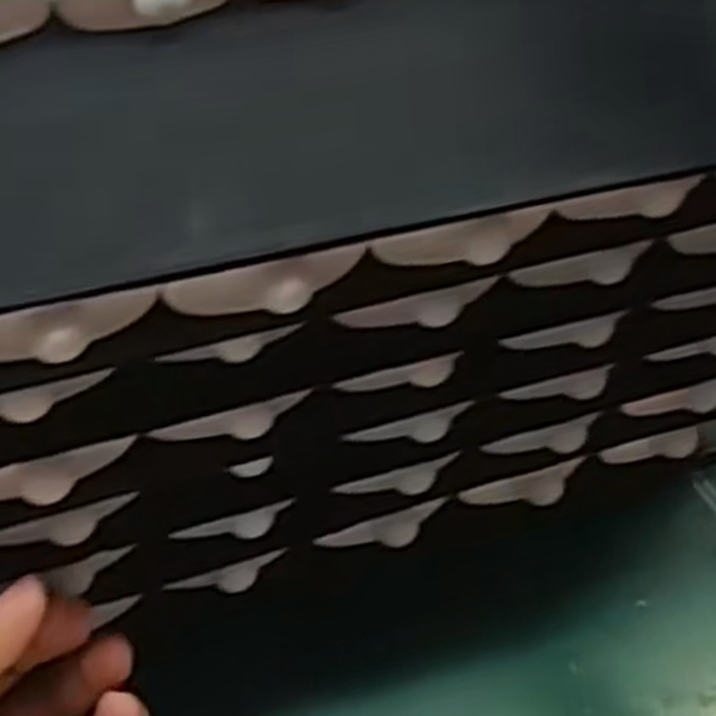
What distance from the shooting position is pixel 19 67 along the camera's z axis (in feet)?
1.082

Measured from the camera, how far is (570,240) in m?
0.341

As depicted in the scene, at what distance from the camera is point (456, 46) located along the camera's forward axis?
0.357 m

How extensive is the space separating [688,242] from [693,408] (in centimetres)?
8.0

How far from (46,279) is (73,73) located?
8.6 cm

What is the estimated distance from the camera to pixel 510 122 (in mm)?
329

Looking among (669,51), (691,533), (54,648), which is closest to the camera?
(54,648)

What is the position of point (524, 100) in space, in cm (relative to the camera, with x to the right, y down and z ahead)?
(5.0, -7.7, 33.9)

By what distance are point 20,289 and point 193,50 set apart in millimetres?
108

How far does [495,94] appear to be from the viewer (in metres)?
0.339

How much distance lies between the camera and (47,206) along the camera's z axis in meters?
0.289

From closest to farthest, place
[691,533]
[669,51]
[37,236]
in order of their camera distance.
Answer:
[37,236], [669,51], [691,533]

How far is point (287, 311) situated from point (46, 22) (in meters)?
0.128

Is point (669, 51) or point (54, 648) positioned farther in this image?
point (669, 51)

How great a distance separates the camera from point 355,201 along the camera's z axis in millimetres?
297

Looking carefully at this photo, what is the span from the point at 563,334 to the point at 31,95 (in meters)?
0.184

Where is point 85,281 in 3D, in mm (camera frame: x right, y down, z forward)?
(-67, -19, 275)

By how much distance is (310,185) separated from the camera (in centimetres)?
29.9

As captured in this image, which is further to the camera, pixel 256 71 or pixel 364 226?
pixel 256 71

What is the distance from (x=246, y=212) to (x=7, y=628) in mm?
124

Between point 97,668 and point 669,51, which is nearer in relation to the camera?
point 97,668

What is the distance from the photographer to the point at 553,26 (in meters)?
0.372

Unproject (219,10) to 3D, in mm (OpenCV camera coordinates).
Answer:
(-44, -112, 359)
